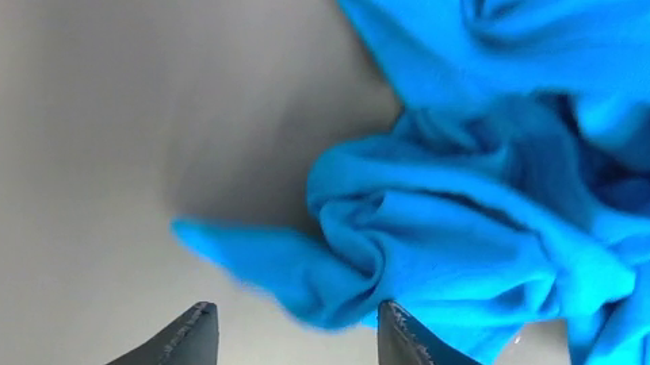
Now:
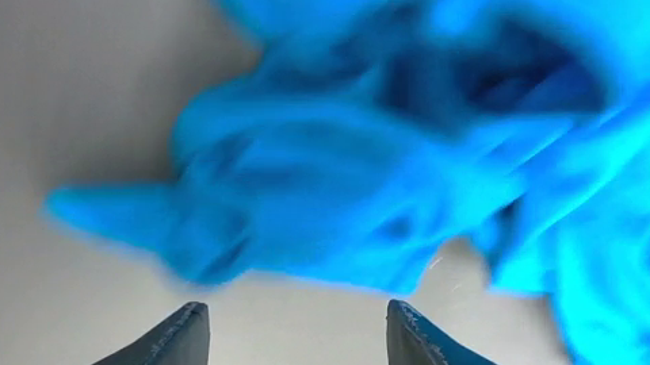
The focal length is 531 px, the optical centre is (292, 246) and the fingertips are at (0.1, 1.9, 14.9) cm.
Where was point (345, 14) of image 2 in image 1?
[487, 96]
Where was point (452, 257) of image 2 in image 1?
[535, 341]
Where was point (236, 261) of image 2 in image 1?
[355, 309]
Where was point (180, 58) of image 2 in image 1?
[325, 110]
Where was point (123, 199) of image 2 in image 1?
[251, 239]
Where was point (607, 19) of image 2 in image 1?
out of view
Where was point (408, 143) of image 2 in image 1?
[533, 223]
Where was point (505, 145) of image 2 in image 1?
[626, 242]
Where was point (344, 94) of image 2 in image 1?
[476, 168]
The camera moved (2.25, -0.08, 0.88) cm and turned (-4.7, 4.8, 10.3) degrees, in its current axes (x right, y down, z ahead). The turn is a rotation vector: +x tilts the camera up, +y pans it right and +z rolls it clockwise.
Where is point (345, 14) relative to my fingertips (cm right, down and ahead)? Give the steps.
Same point in image 1: (487, 96)
Lens distortion: small
With the camera's turn undone = (487, 96) rotated by (4.7, -4.8, -10.3) degrees = (409, 23)
Disparity in x = 409 - 345 = 64 px
Pixels from centre = 409 - 292 = 117 px
Depth = (focal length * move right - pixels from centre * move ahead) / disparity = (531 * 2.25 - 117 * 0.88) / 64 = (1194.75 - 102.96) / 64 = 1091.79 / 64 = 17.1 cm
Right of the camera = (x - centre x) * depth / focal length = (345 - 292) * 17.1 / 531 = 1.7 cm
Down from the camera = (y - centre y) * depth / focal length = (14 - 246) * 17.1 / 531 = -7.5 cm
Offset = (right, down, depth) - fingertips = (1.7, -7.5, 17.1) - (0.1, 1.9, 14.9) = (1.6, -9.4, 2.2) cm
Between the fingers? no
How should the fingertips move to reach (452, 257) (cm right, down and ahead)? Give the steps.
Same point in image 1: (535, 341)
Lens distortion: small
With the camera's turn undone = (535, 341) rotated by (4.7, -4.8, -10.3) degrees = (490, 255)
Disparity in x = 490 - 452 = 38 px
Pixels from centre = 490 - 292 = 198 px
Depth = (focal length * move right - pixels from centre * move ahead) / disparity = (531 * 2.25 - 198 * 0.88) / 38 = (1194.75 - 174.24) / 38 = 1020.51 / 38 = 26.9 cm
Right of the camera = (x - centre x) * depth / focal length = (452 - 292) * 26.9 / 531 = 8.1 cm
Down from the camera = (y - centre y) * depth / focal length = (257 - 246) * 26.9 / 531 = 0.6 cm
Offset = (right, down, depth) - fingertips = (8.1, 0.6, 26.9) - (0.1, 1.9, 14.9) = (8.0, -1.3, 12.0) cm
Between the fingers? no
